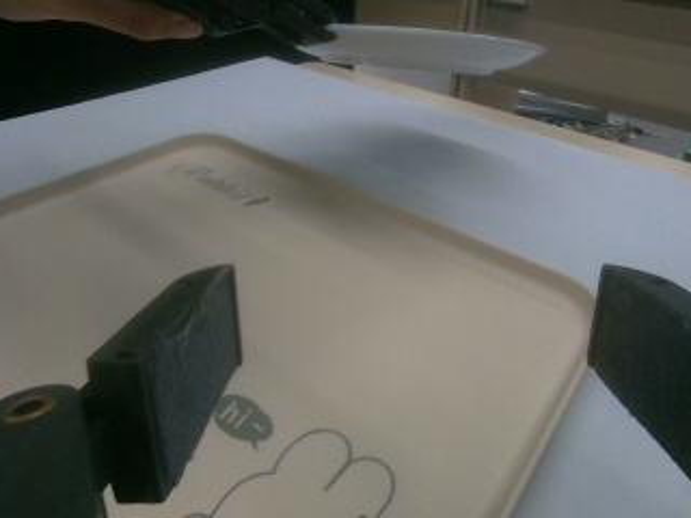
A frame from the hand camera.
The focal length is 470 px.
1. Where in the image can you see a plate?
(432, 48)
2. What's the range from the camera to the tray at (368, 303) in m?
0.270 m
